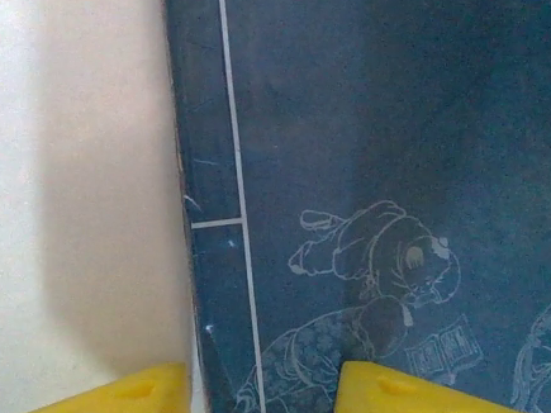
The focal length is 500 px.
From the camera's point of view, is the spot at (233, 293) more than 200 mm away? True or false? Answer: False
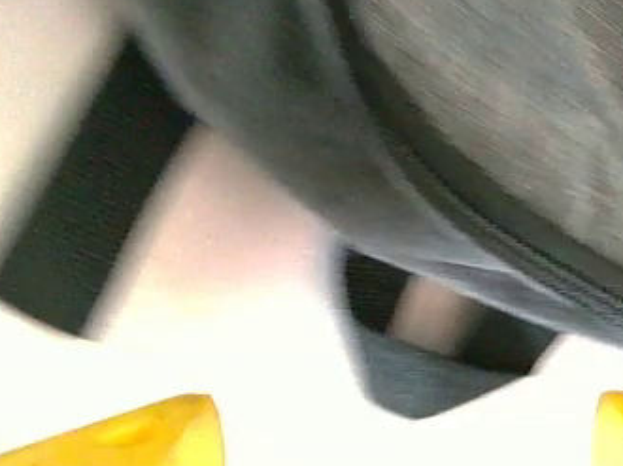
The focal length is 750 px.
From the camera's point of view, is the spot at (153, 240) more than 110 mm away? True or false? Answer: True
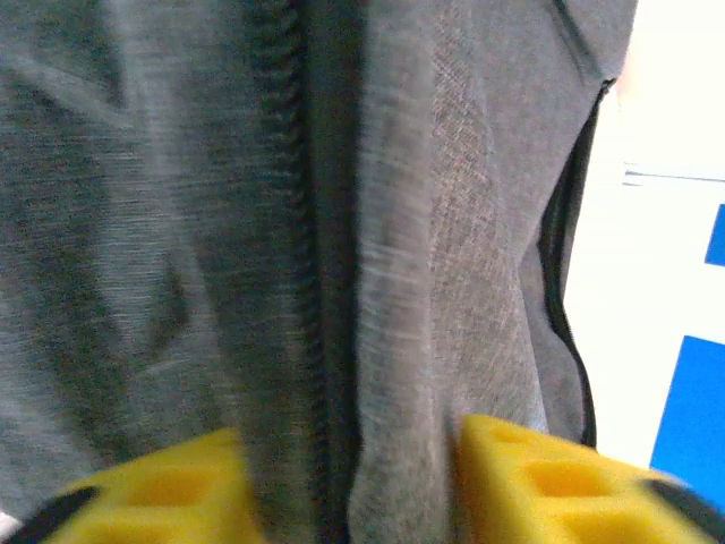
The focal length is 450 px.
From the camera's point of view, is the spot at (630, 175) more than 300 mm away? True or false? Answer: True
